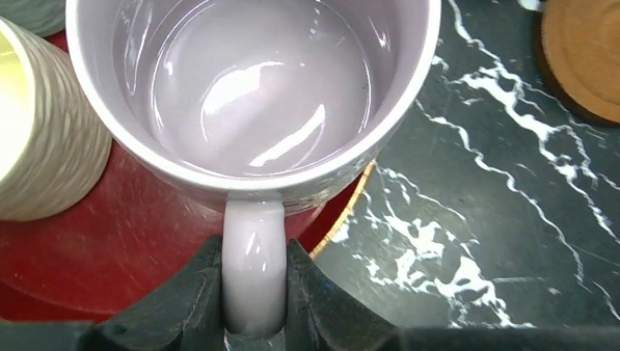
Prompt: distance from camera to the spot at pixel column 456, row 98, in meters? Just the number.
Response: 0.284

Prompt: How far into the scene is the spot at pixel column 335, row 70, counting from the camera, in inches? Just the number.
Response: 6.1

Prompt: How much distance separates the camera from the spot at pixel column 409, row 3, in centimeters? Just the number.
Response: 12.2

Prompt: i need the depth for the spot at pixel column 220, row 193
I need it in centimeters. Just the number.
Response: 11.1

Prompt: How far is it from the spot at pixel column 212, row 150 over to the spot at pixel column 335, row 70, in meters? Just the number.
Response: 0.050

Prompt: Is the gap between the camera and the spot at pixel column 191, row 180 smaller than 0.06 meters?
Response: no

